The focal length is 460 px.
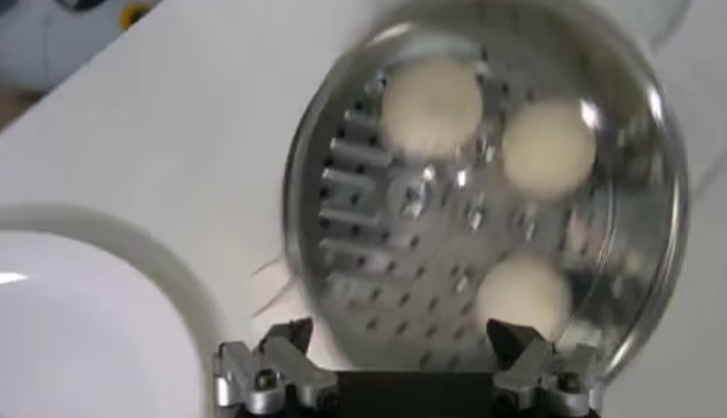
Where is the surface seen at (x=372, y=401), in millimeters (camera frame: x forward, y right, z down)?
(144, 3, 61)

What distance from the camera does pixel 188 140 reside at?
45.8 cm

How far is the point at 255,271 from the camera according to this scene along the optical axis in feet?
1.563

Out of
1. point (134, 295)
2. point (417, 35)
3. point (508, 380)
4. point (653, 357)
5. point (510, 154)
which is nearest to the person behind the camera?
point (508, 380)

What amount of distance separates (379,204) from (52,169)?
1.017ft

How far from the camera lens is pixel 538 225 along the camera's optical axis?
387 mm

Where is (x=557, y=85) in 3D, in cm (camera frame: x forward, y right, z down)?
(36.6, 15.7, -9.9)

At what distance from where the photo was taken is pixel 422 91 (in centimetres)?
32.8

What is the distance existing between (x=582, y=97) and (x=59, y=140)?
46.3 centimetres

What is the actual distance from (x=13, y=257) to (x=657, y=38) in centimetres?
76.0

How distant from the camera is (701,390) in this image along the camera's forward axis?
56.8 centimetres

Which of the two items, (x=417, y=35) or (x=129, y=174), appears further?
(x=129, y=174)

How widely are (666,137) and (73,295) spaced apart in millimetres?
514

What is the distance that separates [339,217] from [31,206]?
296 millimetres

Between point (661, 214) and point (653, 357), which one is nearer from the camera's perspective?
point (661, 214)

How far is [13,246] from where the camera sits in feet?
1.339

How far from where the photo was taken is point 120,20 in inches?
34.83

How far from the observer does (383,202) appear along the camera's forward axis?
357 mm

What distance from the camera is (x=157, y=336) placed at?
43.7cm

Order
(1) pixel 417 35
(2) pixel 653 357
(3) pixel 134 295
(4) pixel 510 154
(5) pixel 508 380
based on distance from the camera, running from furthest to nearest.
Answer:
1. (2) pixel 653 357
2. (3) pixel 134 295
3. (4) pixel 510 154
4. (1) pixel 417 35
5. (5) pixel 508 380

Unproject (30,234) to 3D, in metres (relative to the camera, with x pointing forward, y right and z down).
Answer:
(0.407, -0.291, 0.022)

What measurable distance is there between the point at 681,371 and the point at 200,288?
59.2 cm

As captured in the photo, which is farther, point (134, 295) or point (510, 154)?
point (134, 295)
